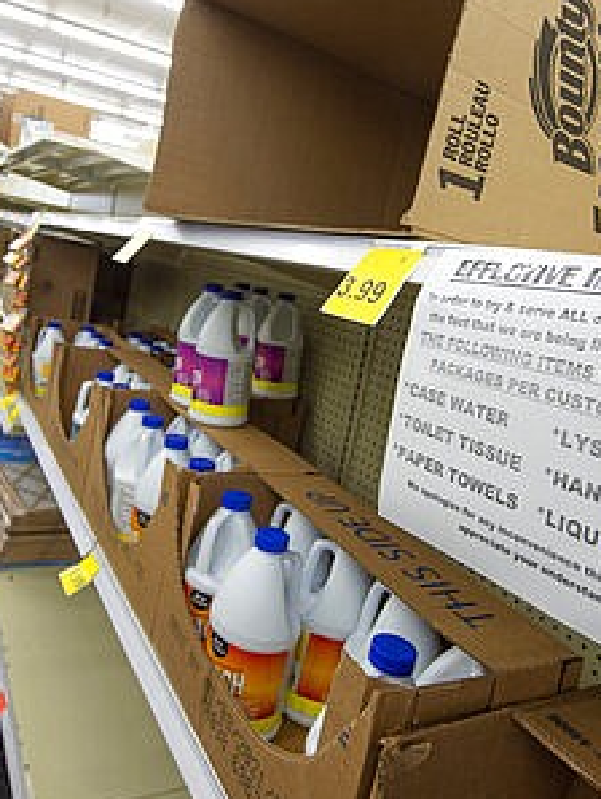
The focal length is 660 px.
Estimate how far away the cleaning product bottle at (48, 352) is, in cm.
185.8
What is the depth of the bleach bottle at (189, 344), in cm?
123.0
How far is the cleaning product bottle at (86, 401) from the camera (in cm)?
153.1
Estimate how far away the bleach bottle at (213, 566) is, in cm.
94.7
